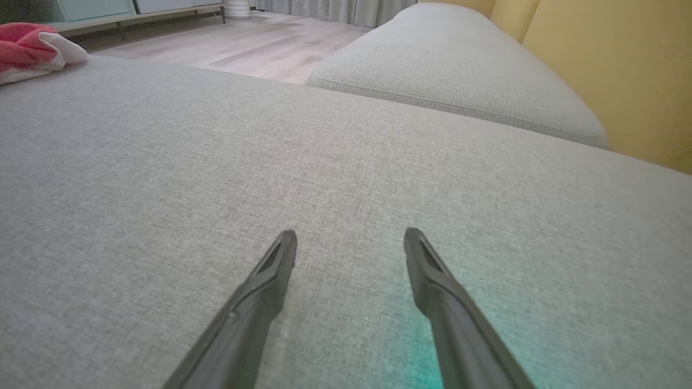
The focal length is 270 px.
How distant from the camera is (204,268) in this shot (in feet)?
0.352

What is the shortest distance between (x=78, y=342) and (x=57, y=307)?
0.063 feet

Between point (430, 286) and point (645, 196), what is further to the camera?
point (645, 196)

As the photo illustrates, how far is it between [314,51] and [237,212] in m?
2.171

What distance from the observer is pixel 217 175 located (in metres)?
0.149

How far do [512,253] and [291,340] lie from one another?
0.109m

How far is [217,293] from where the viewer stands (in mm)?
101

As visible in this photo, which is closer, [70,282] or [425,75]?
[70,282]

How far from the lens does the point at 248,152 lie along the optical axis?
0.167 m

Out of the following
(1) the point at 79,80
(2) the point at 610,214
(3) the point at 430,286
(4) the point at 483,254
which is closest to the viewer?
(3) the point at 430,286

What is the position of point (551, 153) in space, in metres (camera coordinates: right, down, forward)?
(0.174, -0.054, 0.222)

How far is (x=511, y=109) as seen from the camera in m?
0.419

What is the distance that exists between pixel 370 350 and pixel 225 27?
303.2 centimetres

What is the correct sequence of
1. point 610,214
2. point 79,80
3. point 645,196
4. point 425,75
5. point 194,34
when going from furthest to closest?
point 194,34 > point 425,75 > point 79,80 > point 645,196 > point 610,214

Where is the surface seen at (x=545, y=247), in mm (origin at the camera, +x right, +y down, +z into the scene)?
(101, 15, 134)

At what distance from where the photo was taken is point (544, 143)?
0.238 metres

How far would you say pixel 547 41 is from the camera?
86.4 cm

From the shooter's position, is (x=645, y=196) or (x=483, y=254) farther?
(x=645, y=196)

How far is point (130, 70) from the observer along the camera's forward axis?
28.0 cm

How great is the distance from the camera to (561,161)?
21.3 cm

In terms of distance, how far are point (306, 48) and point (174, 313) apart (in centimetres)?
230.0

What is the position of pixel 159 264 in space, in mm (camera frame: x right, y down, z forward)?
(-76, 19, 107)

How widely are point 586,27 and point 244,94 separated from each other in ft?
2.925
